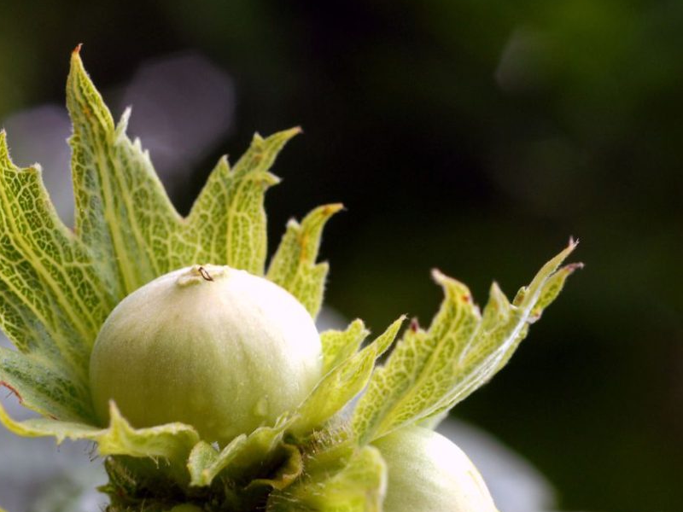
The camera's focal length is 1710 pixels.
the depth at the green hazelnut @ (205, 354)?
0.116m

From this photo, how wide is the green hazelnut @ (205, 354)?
0.016m

